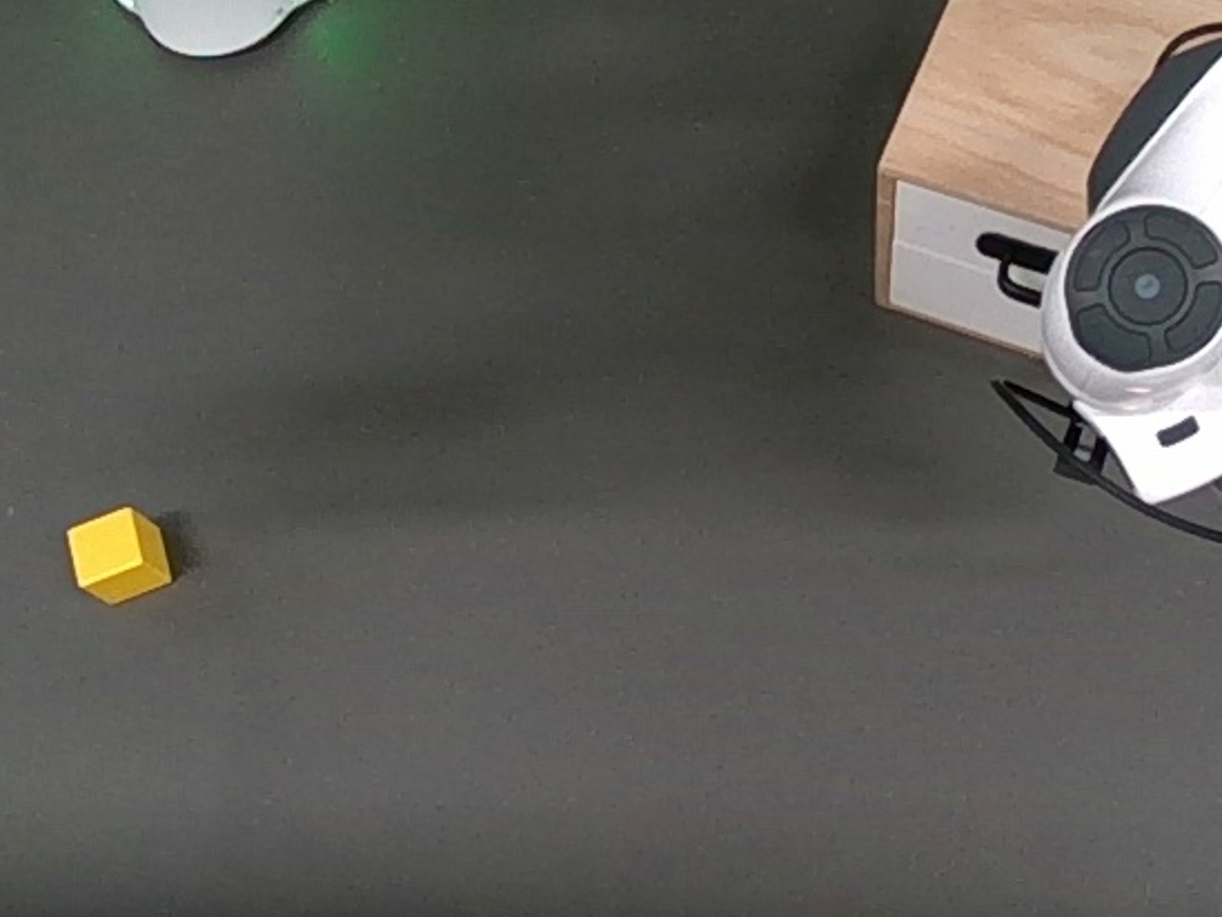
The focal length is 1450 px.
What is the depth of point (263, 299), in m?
1.179
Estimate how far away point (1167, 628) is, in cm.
105.6
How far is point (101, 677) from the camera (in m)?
1.071
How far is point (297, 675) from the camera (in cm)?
107.0
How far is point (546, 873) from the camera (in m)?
1.016
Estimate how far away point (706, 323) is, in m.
1.159
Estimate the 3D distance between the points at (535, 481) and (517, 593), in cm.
8.9
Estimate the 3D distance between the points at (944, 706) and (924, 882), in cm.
12.3
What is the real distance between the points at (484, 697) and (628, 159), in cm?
46.1
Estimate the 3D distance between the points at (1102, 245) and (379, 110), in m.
0.825
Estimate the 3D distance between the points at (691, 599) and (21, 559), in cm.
51.5
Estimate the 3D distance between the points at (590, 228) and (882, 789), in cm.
50.9
